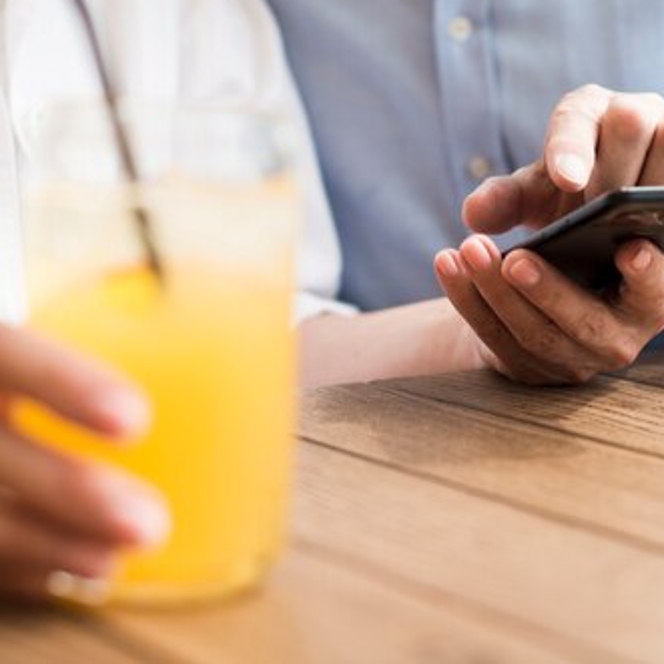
What's the range from the camera to the glass of lemonade located at (175, 319)? Answer in a sentence. Answer: It's roughly 0.715 m from the lens.
Depth to the surface at (608, 338), please. Answer in a sentence. Answer: Its depth is about 0.980 m.
Based on this photo, what's the distance between the glass of lemonade located at (175, 319) and the surface at (608, 338)? Tell me briefly. Answer: 0.301 m or so.
What's the distance to the surface at (45, 183) from the camera position? Tell me briefly. Answer: Depth: 0.731 m.
What distance separates the surface at (103, 544) from the camera? Answer in a sentence. Answer: Its depth is about 0.709 m.
If you stretched a string from the surface at (103, 544) straight to the surface at (109, 458), how long would it be? Tell me briefly. Answer: About 0.025 m.
